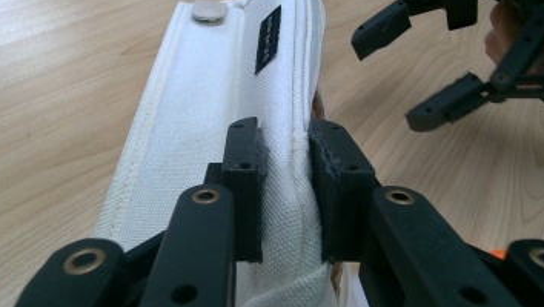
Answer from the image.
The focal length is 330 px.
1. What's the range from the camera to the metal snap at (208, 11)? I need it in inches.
9.7 inches, roughly.
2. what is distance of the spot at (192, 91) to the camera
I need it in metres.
I'd say 0.211 metres.
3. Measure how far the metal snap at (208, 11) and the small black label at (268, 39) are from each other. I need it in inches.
It comes to 3.7 inches.
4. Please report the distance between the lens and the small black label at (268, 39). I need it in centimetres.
17.7 centimetres or so.
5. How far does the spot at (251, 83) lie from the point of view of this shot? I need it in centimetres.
It's about 17.1 centimetres away.
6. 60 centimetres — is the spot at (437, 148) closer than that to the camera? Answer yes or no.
yes
